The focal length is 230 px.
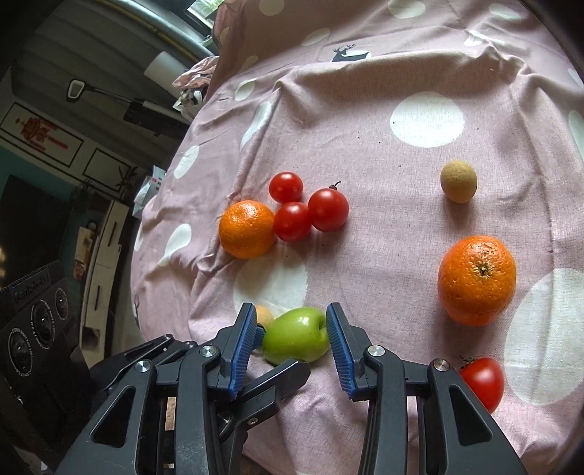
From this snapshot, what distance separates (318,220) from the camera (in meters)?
0.148

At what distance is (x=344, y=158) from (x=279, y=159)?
0.069 metres

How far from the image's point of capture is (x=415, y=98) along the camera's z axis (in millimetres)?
149

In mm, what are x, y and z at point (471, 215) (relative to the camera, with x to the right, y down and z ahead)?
(112, -22, 106)

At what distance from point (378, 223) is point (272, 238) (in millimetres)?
78

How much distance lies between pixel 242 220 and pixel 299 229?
4.2 centimetres

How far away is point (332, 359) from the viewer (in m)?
0.125

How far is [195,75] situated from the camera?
1.636 ft

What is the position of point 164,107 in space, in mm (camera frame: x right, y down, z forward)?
(-749, -846, 970)

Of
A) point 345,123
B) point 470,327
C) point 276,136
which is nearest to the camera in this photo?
point 470,327

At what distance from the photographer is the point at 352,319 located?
131 millimetres

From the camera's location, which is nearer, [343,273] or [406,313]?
[406,313]

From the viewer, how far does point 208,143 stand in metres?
0.337

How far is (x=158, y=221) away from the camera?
0.342 meters

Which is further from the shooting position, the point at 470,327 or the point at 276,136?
the point at 276,136

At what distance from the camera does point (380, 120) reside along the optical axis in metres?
0.167

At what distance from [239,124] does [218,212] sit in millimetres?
191
